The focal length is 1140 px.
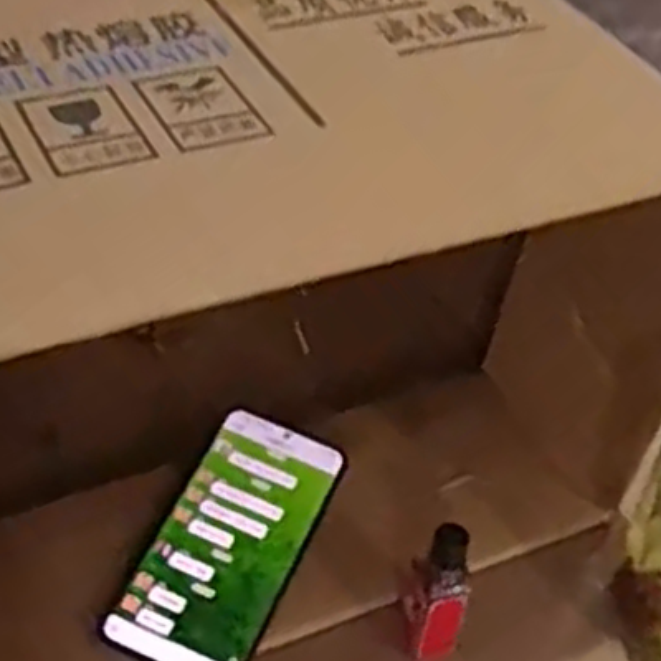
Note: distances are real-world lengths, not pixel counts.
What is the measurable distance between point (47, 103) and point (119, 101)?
0.03 meters

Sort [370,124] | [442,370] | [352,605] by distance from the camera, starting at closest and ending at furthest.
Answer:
1. [370,124]
2. [352,605]
3. [442,370]

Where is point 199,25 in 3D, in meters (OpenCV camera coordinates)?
(-0.063, -0.145, 0.554)

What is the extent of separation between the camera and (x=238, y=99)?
1.660ft

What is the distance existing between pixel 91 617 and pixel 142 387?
0.14 meters

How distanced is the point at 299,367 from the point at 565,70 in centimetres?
22.0

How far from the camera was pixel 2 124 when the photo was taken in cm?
46.7

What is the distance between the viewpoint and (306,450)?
634 millimetres

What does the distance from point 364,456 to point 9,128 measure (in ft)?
0.94

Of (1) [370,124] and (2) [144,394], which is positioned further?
(2) [144,394]

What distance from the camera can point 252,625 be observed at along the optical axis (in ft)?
1.83

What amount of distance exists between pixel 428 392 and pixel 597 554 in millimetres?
133

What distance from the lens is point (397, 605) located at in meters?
0.59

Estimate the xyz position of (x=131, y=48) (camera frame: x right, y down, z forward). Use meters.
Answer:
(-0.092, -0.129, 0.533)

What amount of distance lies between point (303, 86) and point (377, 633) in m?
0.28

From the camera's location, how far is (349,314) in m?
0.62

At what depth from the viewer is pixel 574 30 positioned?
0.56 m

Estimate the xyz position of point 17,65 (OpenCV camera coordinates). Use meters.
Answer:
(-0.138, -0.117, 0.510)

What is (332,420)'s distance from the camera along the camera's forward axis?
2.169 ft

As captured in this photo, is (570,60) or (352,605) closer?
(570,60)

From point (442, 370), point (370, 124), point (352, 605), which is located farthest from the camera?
point (442, 370)

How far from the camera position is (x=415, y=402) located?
67.1 cm
